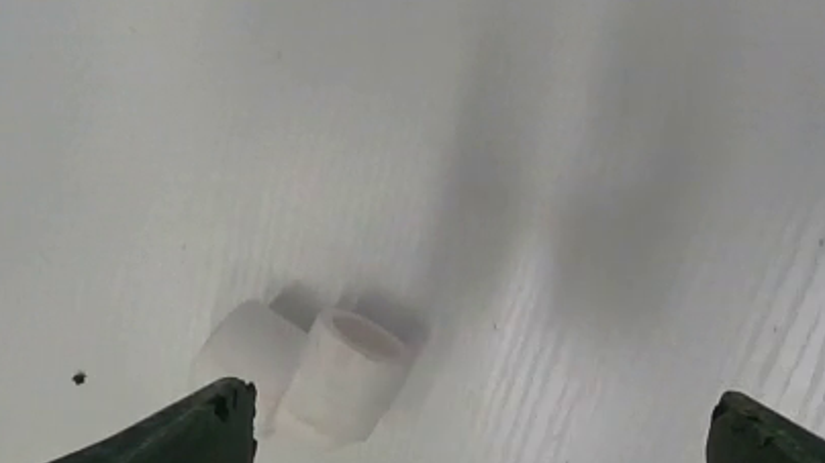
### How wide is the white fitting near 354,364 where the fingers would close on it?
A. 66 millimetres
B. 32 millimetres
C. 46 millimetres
B

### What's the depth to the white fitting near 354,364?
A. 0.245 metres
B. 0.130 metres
A

